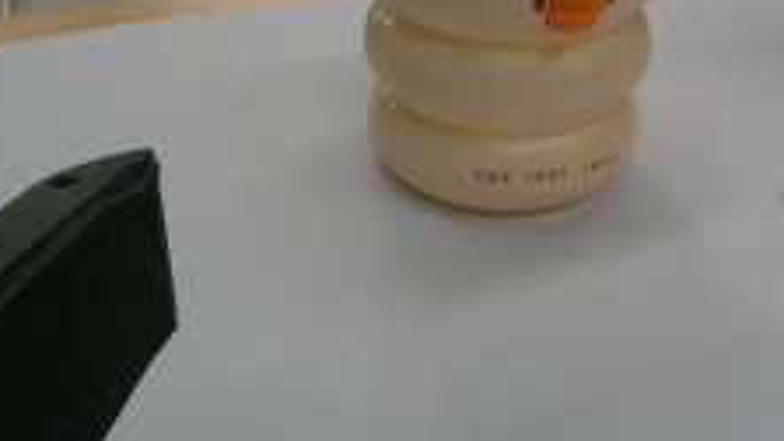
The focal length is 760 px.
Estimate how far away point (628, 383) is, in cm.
20.7
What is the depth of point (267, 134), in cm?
31.4
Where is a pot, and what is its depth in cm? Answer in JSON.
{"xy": [509, 43], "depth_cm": 23.3}
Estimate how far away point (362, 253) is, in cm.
25.0
